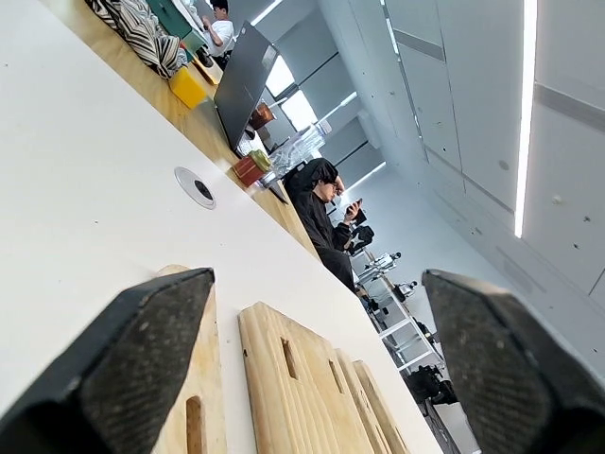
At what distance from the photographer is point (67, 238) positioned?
15.3 cm

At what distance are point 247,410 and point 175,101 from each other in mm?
534

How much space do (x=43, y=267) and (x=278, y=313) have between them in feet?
0.550

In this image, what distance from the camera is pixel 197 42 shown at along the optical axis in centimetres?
84.2

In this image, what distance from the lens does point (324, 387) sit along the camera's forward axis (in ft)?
0.837

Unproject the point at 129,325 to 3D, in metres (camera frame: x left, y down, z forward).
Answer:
(0.035, 0.015, 0.056)

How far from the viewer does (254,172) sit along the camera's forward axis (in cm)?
60.2

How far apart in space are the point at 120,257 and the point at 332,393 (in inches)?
8.05

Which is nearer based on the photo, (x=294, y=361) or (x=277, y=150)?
(x=294, y=361)

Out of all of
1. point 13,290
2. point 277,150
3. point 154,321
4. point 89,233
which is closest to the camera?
point 154,321

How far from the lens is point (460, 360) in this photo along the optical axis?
73mm

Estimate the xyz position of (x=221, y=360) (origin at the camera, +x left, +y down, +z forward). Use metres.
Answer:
(0.062, 0.078, 0.199)

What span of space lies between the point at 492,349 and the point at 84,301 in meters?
0.170

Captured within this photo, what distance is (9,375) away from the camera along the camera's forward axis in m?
0.099

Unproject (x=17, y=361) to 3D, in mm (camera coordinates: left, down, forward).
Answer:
(108, 41, 103)

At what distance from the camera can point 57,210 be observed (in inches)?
6.20

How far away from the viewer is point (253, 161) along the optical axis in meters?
0.592

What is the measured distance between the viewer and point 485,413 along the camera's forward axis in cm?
6.4

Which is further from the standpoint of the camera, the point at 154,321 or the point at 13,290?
the point at 13,290

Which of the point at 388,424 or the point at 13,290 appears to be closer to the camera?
the point at 13,290

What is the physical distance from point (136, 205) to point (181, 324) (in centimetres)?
18.5

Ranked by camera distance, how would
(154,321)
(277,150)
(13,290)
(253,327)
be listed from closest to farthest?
(154,321)
(13,290)
(253,327)
(277,150)
